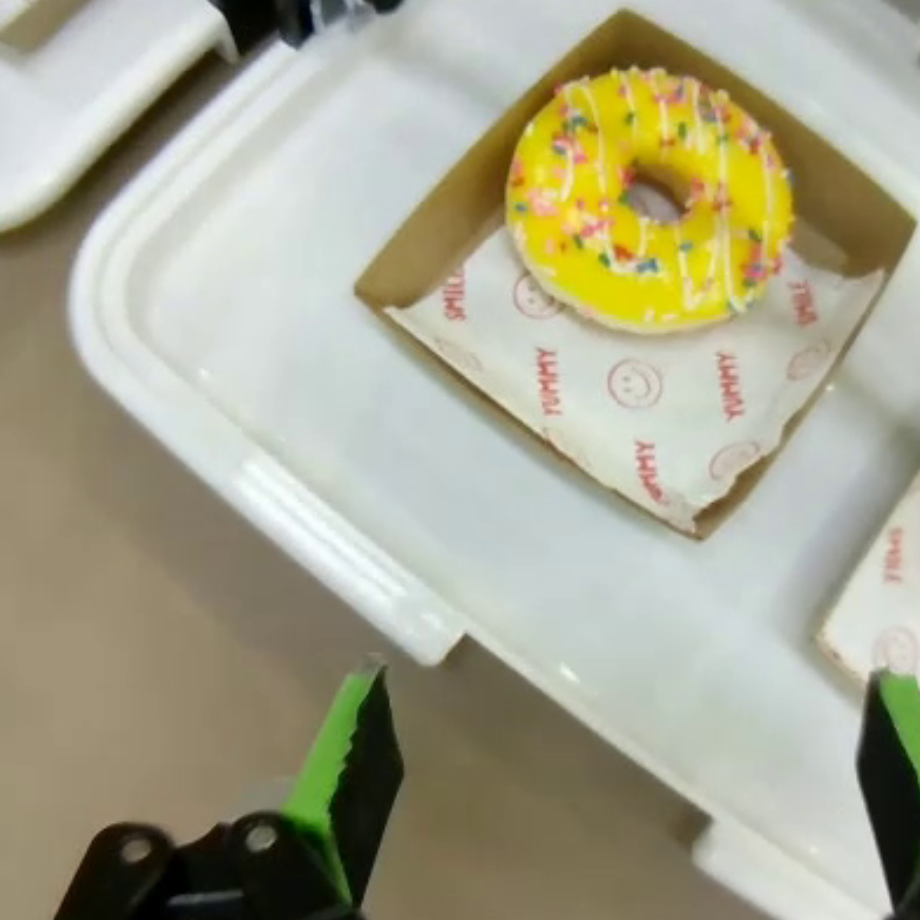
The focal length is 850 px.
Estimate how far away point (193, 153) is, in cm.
25.3
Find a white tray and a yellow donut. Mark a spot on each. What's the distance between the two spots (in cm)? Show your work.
White tray: pixel (221, 327), depth ≈ 25.9 cm
Yellow donut: pixel (634, 273), depth ≈ 25.5 cm
Offset in the image plane ≈ 13.4 cm
Depth offset = 25.9 - 25.5 = 0.4 cm
Total distance = sqrt(offset in the image plane^2 + depth offset^2) = sqrt(13.4^2 + 0.4^2) = 13.4 cm
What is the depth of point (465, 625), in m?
0.244
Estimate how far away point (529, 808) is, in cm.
26.0
